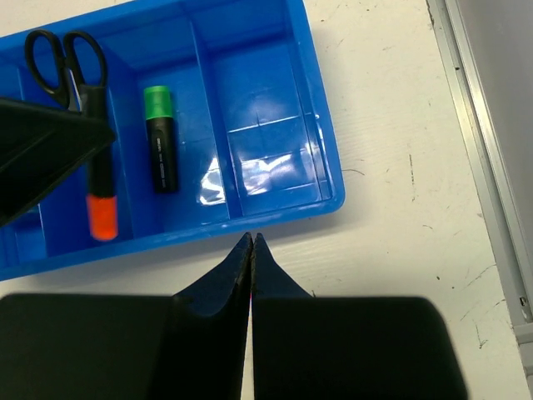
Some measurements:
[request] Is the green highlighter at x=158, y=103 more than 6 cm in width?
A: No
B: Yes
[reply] A
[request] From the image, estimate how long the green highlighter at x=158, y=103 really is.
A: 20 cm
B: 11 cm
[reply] B
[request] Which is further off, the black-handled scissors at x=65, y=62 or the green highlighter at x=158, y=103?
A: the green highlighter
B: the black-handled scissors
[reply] A
